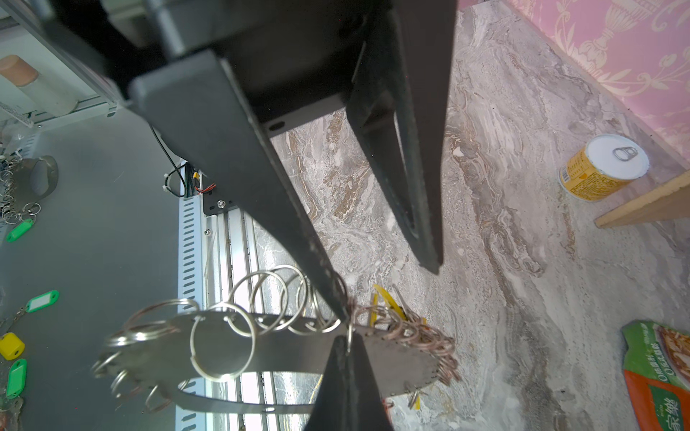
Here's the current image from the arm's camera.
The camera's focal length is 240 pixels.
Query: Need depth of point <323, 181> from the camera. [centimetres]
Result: I'd say 44.5 centimetres.
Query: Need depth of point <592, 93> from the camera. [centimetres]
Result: I'd say 47.2 centimetres.
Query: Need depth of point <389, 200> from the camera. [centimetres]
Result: I'd say 10.8 centimetres.
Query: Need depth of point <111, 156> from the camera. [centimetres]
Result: I'd say 51.5 centimetres.
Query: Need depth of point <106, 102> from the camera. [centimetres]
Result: I'd say 59.1 centimetres.
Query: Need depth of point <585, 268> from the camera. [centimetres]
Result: I'd say 34.4 centimetres.
